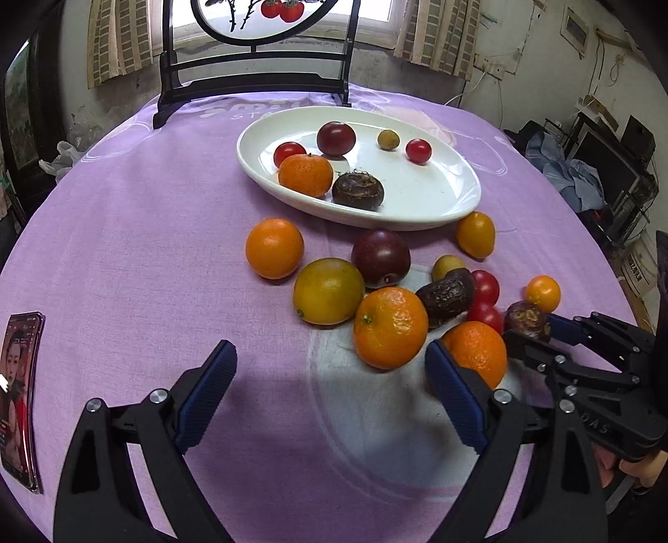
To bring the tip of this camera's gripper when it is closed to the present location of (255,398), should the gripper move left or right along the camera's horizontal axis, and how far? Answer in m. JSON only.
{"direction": "left", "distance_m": 0.039}

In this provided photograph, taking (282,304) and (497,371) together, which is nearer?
(497,371)

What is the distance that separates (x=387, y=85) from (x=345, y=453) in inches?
48.01

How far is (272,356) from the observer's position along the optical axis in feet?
0.447

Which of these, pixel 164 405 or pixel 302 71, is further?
pixel 302 71

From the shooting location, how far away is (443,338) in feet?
0.432

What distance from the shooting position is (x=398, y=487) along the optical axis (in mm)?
96

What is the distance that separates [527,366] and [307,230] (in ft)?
0.612

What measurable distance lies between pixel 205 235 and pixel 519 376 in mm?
262

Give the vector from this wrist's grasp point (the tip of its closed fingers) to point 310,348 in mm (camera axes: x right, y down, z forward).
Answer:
(-11, 7, 12)

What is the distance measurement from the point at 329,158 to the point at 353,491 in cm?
29.1

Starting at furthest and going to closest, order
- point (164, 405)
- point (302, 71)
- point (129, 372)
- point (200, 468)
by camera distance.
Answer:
point (302, 71), point (129, 372), point (200, 468), point (164, 405)

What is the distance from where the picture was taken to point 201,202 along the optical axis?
20.2 cm

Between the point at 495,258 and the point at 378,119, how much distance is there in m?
0.249

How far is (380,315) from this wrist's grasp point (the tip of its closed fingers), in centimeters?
3.0

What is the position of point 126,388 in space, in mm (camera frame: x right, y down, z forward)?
(-121, 68, 106)

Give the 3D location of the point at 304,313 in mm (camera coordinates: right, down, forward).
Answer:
(-14, 20, 137)

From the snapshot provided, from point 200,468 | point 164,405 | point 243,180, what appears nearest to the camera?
point 164,405

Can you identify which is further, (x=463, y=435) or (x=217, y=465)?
(x=217, y=465)

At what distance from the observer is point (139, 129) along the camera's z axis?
30.7cm

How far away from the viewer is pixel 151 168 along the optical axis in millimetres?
231

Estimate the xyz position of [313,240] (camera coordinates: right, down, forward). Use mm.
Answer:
(-12, -26, 190)

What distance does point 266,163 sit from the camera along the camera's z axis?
0.237 m

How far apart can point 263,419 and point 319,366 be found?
0.043m

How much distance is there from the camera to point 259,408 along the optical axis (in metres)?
0.118

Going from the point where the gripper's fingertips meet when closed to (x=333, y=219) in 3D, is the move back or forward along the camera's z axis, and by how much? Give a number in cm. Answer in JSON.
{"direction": "forward", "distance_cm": 4.9}

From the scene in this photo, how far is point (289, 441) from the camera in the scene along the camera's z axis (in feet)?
0.358
